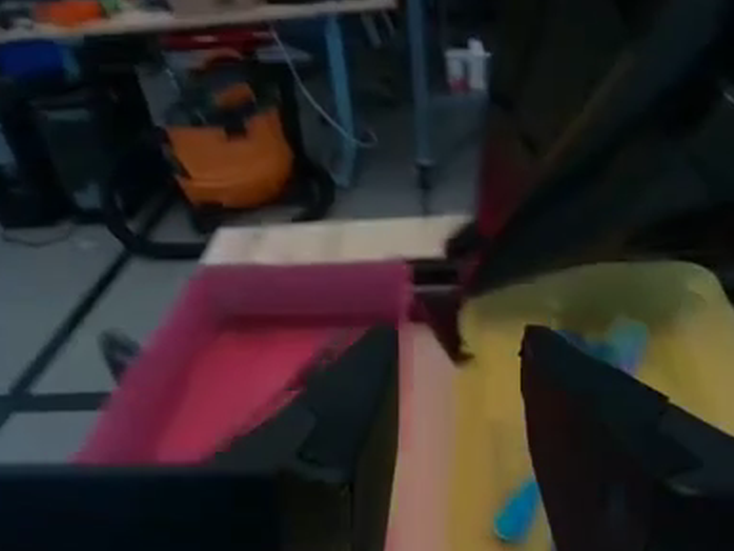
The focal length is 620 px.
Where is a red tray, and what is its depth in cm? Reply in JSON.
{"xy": [258, 319], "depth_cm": 54.1}
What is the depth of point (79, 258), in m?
2.39
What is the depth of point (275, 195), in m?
2.53
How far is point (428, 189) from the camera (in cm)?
262.2
